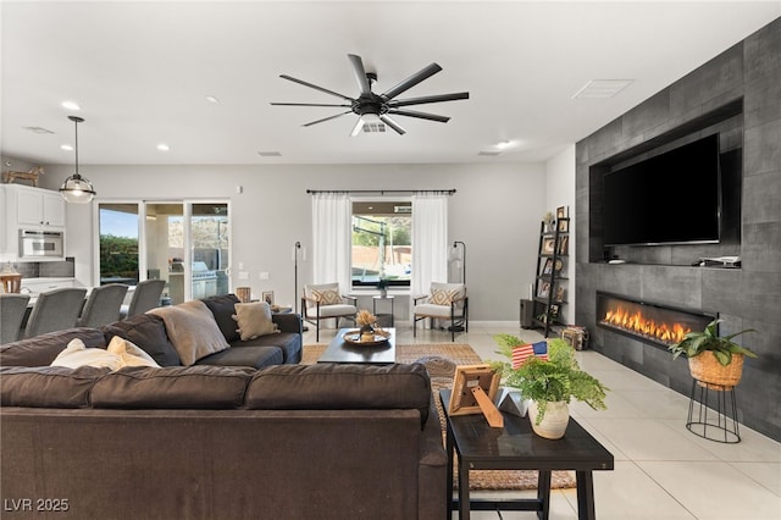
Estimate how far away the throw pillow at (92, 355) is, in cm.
177.1
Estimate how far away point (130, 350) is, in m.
1.979
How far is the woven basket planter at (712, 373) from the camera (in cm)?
256.6
